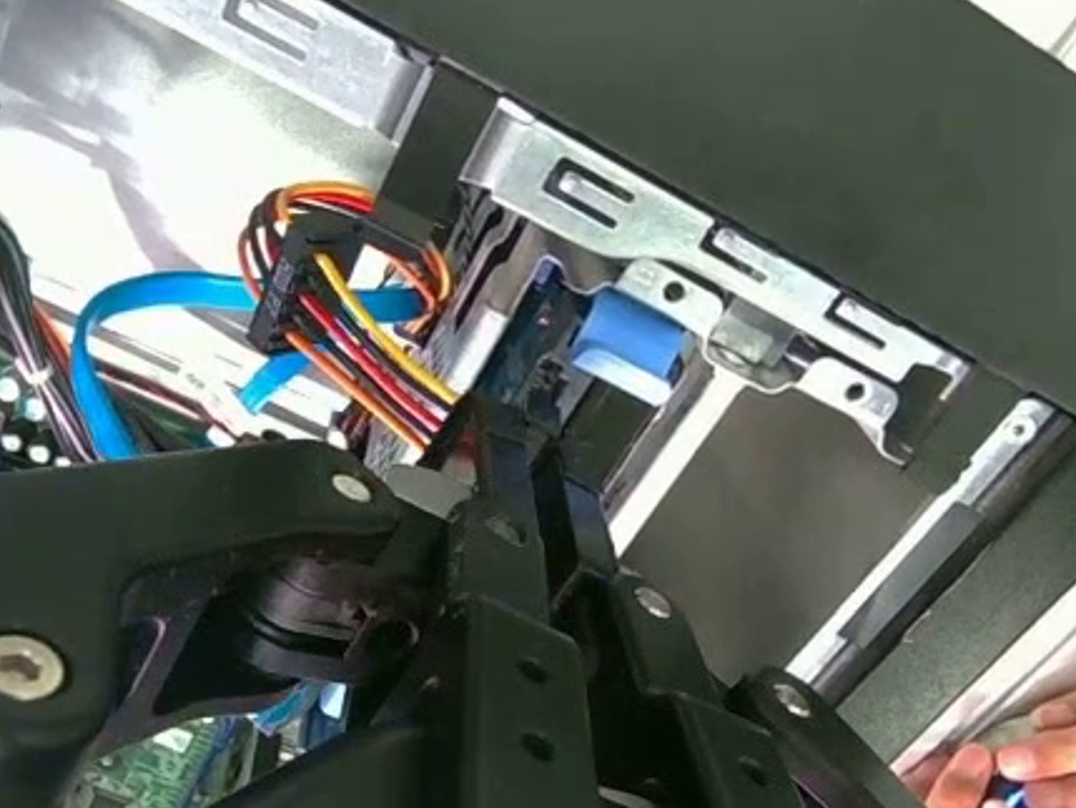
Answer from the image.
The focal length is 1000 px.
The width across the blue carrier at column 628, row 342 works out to 0.6 in.
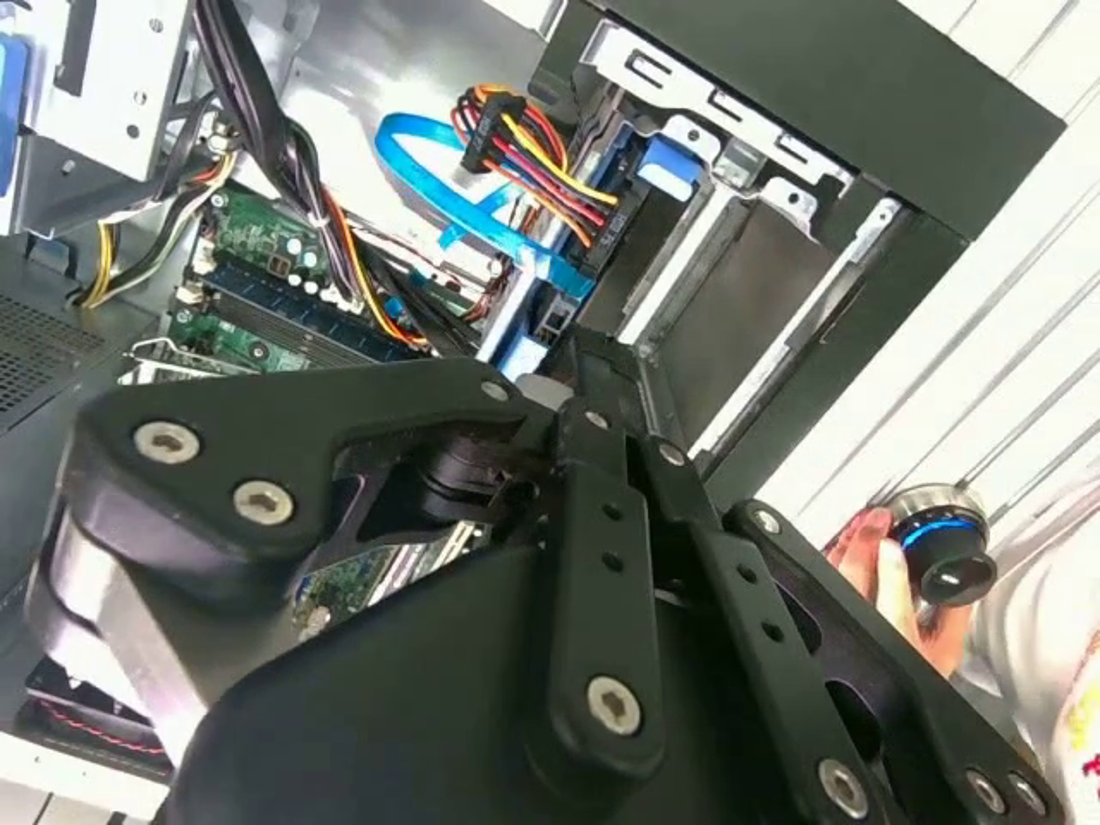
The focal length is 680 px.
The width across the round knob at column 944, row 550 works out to 2.1 in.
